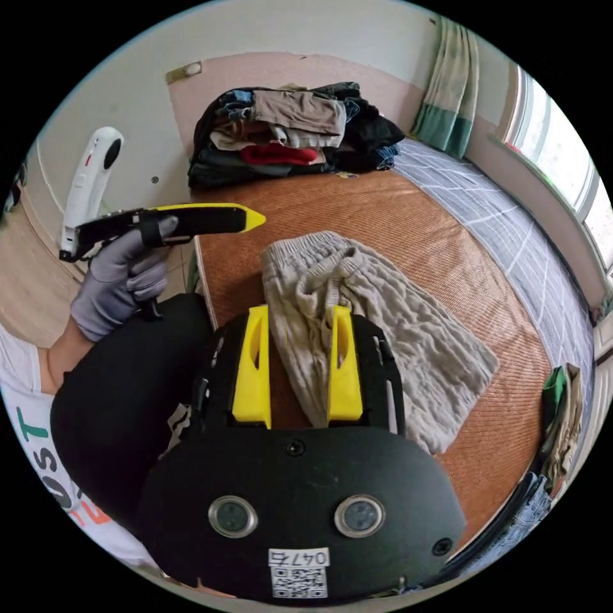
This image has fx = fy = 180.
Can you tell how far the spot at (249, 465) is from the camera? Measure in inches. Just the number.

1.5

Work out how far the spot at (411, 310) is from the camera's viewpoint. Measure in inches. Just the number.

8.6

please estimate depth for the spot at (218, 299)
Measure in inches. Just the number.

10.3

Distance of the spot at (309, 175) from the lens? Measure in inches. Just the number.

16.5

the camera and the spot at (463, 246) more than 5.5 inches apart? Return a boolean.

True

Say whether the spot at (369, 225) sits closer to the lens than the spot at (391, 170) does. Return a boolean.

True

